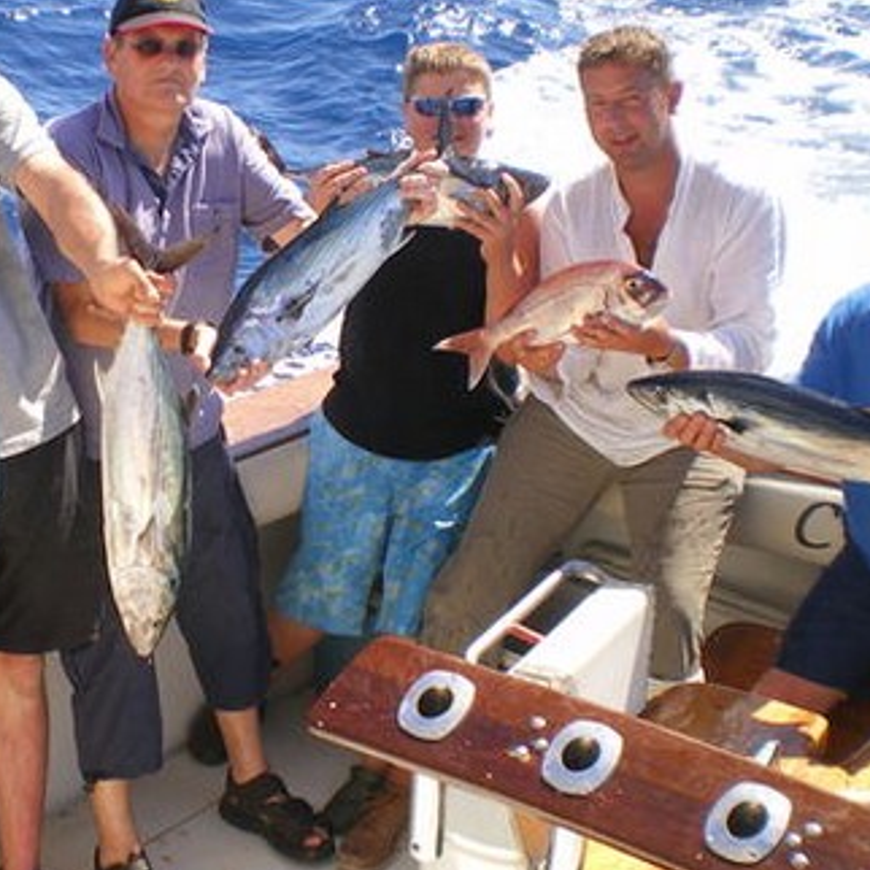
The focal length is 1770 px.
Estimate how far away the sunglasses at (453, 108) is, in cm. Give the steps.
Endpoints: (412, 106), (485, 103)
True size: about 12.9 cm
Apparent size = sqrt((485 - 412)^2 + (106 - 103)^2) = 73 px
Depth = focal length * true size / apparent size = 1770 * 12.9 / 73 = 312.8 cm
